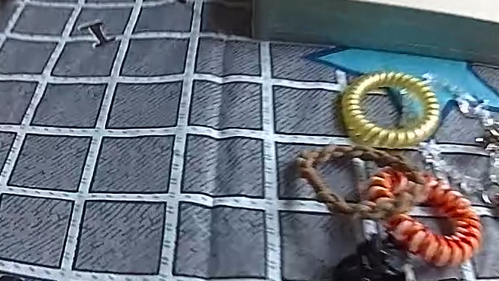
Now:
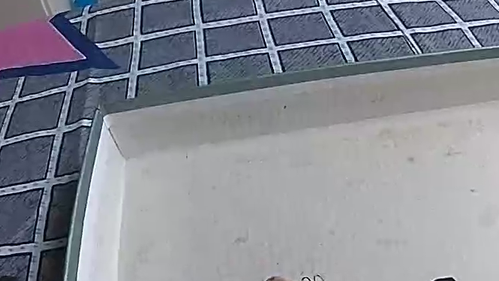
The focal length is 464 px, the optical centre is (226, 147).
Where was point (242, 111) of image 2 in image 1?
out of view
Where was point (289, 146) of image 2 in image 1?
out of view
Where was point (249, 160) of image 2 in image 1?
out of view
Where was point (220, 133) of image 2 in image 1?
out of view
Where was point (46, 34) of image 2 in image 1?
out of view
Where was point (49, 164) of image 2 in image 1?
out of view
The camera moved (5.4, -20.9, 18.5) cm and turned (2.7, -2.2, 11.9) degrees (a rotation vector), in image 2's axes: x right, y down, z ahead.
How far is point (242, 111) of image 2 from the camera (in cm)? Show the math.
In image 1: out of view, so can't triangulate
Depth by eye ~ 21.3 cm
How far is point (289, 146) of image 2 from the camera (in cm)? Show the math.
In image 1: out of view, so can't triangulate
Depth by eye ~ 21.7 cm
